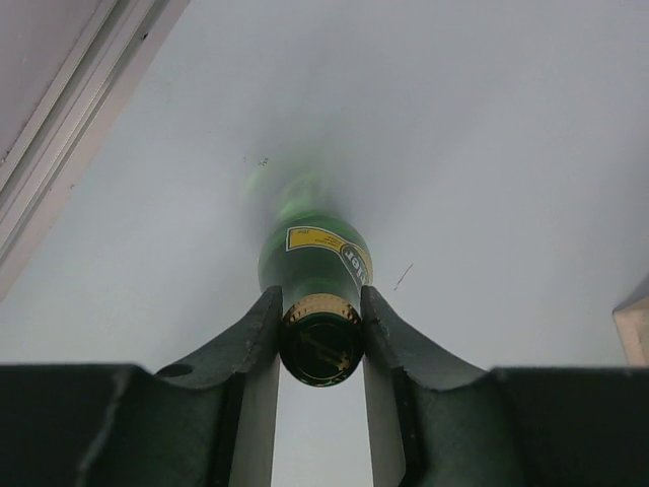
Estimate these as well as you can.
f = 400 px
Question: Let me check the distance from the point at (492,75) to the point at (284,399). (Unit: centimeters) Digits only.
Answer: 28.2

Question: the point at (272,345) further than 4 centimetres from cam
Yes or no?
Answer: yes

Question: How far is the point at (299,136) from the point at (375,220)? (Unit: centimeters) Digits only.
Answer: 8.5

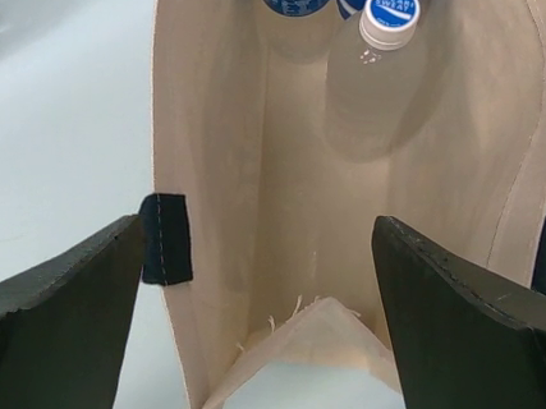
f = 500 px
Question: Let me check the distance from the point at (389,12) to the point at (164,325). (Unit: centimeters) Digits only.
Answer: 31.8

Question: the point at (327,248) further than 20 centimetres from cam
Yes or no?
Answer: yes

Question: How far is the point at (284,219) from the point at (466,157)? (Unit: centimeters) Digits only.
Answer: 18.1

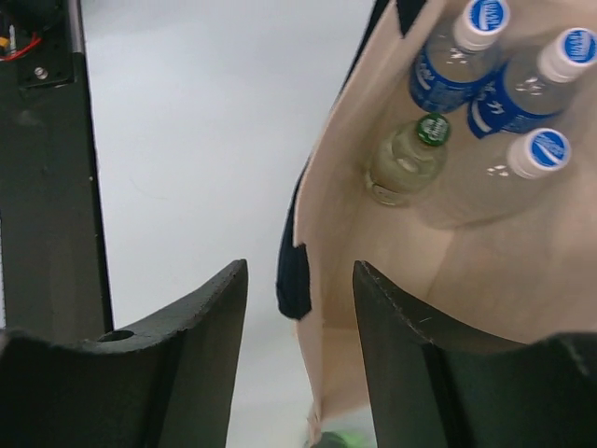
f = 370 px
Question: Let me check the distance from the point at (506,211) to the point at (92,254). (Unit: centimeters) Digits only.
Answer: 45.4

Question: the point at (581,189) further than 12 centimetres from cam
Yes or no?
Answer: yes

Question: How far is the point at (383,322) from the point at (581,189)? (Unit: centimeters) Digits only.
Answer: 25.5

